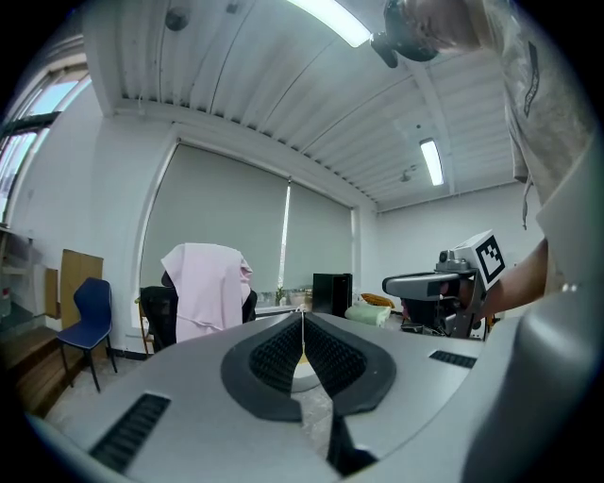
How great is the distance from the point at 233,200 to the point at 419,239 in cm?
384.3

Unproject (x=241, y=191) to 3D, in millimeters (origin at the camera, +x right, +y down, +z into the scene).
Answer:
(-835, -708, 1809)

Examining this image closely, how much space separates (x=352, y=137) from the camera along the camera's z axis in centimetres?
170.9

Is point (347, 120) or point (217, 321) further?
point (347, 120)

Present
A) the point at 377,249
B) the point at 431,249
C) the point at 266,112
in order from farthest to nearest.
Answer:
the point at 377,249
the point at 431,249
the point at 266,112

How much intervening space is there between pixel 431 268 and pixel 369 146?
9.266 ft

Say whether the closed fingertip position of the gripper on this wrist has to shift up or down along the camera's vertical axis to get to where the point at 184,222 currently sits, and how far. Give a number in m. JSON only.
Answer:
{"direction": "up", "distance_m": 0.288}

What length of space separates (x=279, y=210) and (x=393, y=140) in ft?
6.633

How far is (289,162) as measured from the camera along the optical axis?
204.3cm

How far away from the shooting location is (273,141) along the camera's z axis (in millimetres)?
1843

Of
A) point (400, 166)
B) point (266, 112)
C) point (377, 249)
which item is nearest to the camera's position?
point (266, 112)

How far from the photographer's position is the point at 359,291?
2.857 meters

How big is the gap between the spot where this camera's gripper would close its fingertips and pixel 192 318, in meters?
0.511

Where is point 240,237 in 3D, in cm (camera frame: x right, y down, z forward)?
(-80.1, -6.8, 176.1)

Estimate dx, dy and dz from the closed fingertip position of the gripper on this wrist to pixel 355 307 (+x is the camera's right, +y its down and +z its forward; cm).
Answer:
(72.4, 83.7, 168.4)

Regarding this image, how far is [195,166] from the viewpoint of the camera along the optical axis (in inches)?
57.17

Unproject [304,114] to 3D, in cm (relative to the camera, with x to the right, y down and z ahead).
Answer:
(3.0, -159.6, 142.3)

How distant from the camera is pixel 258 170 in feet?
6.514

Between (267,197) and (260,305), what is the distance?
1591 millimetres

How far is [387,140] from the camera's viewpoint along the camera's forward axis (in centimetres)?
163.0

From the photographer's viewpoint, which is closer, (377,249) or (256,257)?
(256,257)

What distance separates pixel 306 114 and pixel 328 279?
2.150 metres

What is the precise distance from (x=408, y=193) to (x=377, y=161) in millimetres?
1526

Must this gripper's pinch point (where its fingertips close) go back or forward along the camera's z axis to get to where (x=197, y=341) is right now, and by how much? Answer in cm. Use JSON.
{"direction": "back", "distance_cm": 4.9}

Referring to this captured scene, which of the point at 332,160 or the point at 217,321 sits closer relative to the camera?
the point at 217,321

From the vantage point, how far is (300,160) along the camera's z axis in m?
2.150

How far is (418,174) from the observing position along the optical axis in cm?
216.6
